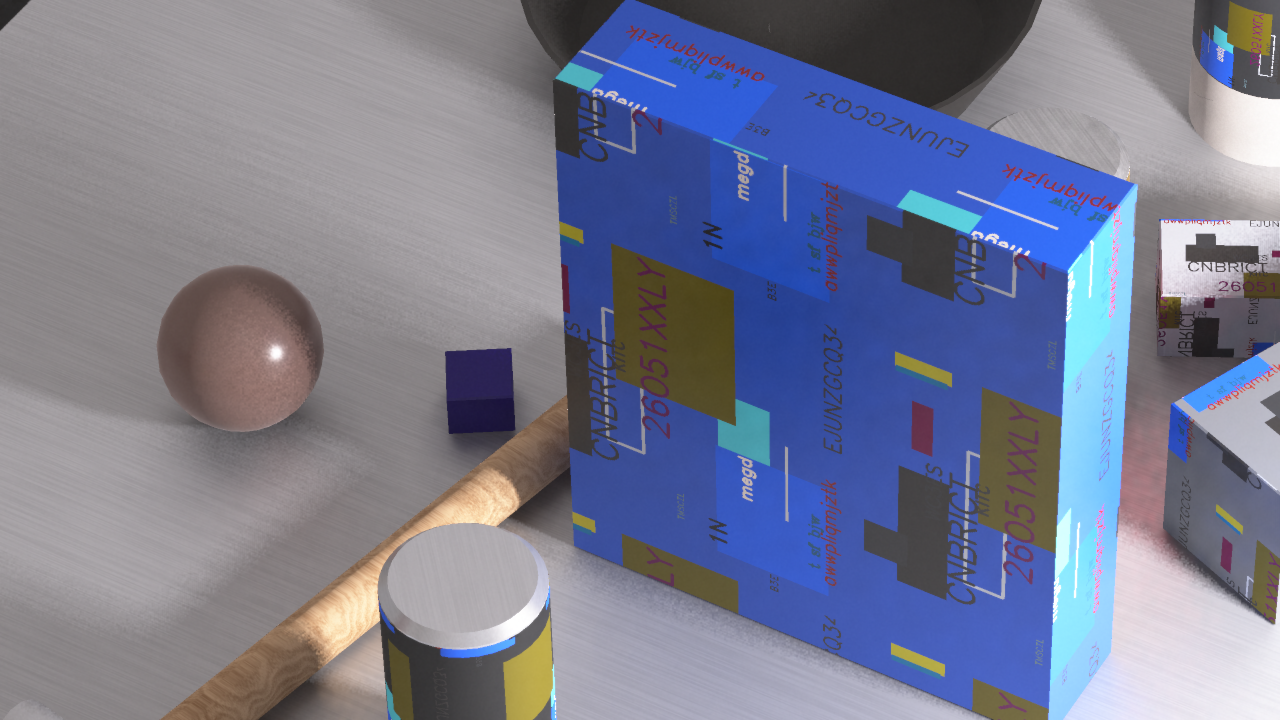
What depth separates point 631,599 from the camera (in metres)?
2.207

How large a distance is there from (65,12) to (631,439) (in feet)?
1.499

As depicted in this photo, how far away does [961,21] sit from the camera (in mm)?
2457

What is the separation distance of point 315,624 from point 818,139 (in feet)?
1.026

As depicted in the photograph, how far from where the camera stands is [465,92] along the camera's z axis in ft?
7.992

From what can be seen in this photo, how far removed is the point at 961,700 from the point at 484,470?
0.741 ft

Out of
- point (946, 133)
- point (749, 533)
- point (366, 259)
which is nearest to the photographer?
point (946, 133)

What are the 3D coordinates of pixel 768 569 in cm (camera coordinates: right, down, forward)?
(5.2, 8.5, 217.0)

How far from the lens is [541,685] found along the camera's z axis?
2.070m

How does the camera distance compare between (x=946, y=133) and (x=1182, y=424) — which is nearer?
(x=946, y=133)

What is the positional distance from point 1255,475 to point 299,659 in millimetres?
392

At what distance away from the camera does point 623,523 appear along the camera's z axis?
86.67 inches

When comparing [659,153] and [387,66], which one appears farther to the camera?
[387,66]

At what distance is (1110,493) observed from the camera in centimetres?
210.4

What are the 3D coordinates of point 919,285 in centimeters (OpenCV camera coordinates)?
(10.5, -2.8, 201.2)

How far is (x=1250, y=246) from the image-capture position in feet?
7.535

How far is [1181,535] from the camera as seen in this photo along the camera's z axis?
7.278ft
